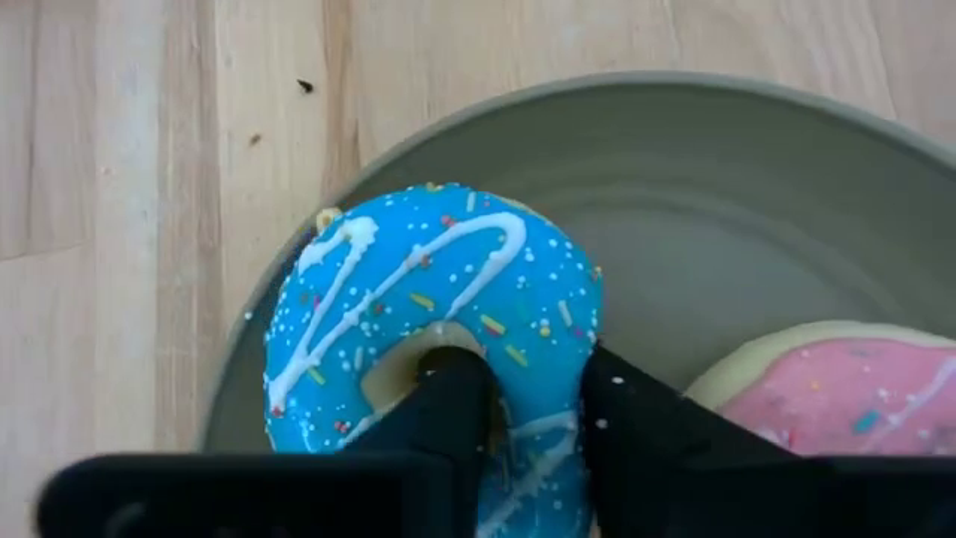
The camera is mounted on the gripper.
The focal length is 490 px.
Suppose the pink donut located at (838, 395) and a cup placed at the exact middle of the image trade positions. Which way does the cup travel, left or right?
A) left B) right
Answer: B
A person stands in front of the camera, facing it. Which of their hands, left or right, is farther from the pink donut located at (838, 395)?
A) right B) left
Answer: A
